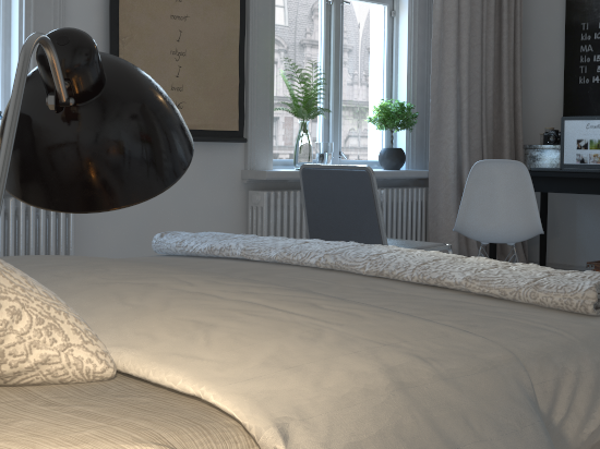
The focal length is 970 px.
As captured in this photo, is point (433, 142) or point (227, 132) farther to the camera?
point (433, 142)

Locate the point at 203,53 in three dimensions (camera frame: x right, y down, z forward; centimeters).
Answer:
(-45, -80, 452)

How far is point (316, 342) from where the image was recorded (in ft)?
4.72

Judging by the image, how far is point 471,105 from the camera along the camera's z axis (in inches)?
222

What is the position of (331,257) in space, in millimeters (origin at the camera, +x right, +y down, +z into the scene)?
(75, 79, 2321)

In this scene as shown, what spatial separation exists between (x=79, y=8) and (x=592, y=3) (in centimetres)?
308

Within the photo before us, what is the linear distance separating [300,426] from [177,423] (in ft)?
0.49

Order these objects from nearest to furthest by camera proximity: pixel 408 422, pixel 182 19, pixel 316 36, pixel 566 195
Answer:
pixel 408 422 < pixel 182 19 < pixel 316 36 < pixel 566 195

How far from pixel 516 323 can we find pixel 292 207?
3.10m

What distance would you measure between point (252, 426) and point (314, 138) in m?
4.17

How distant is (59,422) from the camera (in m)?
1.15

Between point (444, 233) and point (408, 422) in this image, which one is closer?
point (408, 422)

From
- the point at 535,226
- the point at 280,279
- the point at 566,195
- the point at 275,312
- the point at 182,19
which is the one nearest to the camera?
the point at 275,312

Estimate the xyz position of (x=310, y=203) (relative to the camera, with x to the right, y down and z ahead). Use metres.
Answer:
(0.04, -0.09, 4.10)

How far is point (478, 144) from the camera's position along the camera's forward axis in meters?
5.65

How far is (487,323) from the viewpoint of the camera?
176 cm

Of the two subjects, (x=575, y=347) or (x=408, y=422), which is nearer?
(x=408, y=422)

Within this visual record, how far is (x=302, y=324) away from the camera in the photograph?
4.99 feet

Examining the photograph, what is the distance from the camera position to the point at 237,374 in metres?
1.29

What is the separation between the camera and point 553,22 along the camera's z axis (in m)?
5.86

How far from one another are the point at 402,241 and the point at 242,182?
94 centimetres

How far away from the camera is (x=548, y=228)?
235 inches

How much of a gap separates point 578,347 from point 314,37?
377cm
